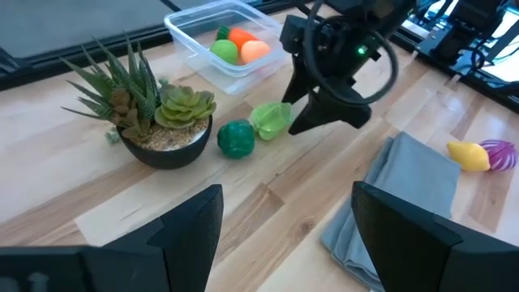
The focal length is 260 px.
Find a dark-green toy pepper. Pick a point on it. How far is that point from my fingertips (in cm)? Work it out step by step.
Where the fingertips would meet: pixel (286, 194), depth: about 11.0 cm
Dark-green toy pepper: pixel (235, 132), depth: about 32.2 cm
Forward = object depth - fingertip depth = 32.2 - 11.0 = 21.2 cm
Right of the fingertips: about -4.2 cm
Down from the fingertips: about -3.9 cm
Straight-line distance = sqrt(forward^2 + right^2 + down^2) = sqrt(21.2^2 + (-4.2)^2 + (-3.9)^2) = 22.0 cm
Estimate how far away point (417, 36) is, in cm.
67.1
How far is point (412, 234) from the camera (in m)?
0.068
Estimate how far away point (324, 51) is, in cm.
30.5
